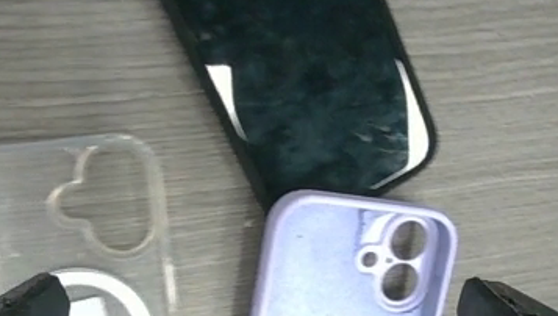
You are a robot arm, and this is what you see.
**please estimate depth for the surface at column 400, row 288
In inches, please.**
11.0

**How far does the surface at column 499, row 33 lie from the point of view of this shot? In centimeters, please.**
28.2

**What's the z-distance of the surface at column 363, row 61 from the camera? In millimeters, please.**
258

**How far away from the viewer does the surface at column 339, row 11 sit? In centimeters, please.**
25.4

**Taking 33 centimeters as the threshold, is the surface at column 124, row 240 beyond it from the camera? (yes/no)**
No.

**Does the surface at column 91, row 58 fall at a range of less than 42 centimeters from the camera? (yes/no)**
Yes.

